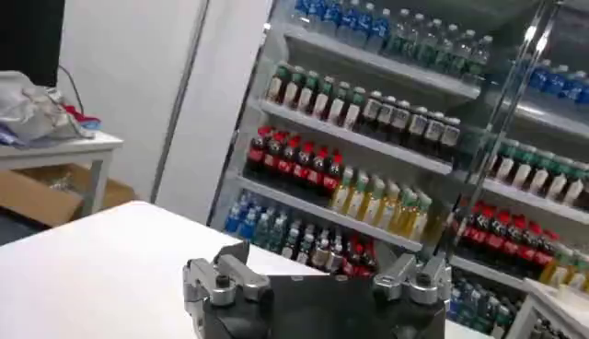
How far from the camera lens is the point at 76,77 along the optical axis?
2112 mm

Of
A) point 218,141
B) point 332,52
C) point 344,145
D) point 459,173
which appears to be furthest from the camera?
point 218,141

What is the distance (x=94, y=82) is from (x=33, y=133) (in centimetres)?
166.9

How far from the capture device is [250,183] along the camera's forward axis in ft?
4.485

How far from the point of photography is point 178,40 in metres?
2.004

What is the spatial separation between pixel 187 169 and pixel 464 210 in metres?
1.675

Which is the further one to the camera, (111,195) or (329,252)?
(111,195)

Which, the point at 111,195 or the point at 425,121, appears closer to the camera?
the point at 425,121

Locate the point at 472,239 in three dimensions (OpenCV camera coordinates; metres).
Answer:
(0.780, 0.293, 1.329)

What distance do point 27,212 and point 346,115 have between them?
6.424 ft

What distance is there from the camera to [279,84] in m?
1.372

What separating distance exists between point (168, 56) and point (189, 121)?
1.469ft

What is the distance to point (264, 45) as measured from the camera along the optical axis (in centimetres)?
124.4

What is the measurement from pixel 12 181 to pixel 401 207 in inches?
87.41

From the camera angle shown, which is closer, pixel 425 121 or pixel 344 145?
pixel 425 121

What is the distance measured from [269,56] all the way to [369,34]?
1.510 feet

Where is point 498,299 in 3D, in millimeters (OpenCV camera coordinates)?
(915, 570, 1357)

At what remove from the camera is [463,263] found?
129.8 cm

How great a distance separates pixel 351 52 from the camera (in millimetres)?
1317

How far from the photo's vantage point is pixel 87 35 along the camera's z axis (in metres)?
2.070

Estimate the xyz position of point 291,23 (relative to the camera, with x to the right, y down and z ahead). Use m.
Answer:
(-0.019, -0.688, 1.391)

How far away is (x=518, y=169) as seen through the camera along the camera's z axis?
4.282 ft

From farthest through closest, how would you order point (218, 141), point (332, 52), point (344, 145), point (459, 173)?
point (218, 141)
point (344, 145)
point (332, 52)
point (459, 173)
